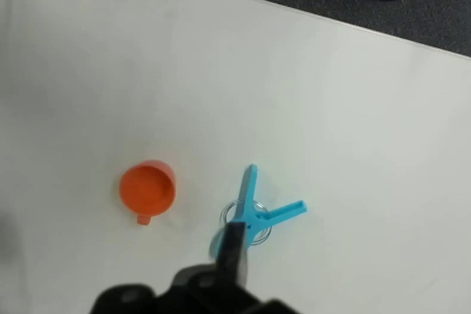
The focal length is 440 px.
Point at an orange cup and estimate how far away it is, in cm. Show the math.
Position in the image: (149, 190)
Edges: (124, 206), (172, 171)
Size in the image = √((172 − 124)² + (206 − 171)²) = 59 px
Real size ≈ 6.1 cm
Distance = focal length × real size / size in the image = 440 × 6.1 / 59 = 45.5 cm
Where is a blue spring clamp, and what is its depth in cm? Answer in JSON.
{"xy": [255, 220], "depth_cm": 49.7}
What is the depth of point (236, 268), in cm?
12.6
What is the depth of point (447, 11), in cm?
116.1
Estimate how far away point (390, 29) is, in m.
1.168
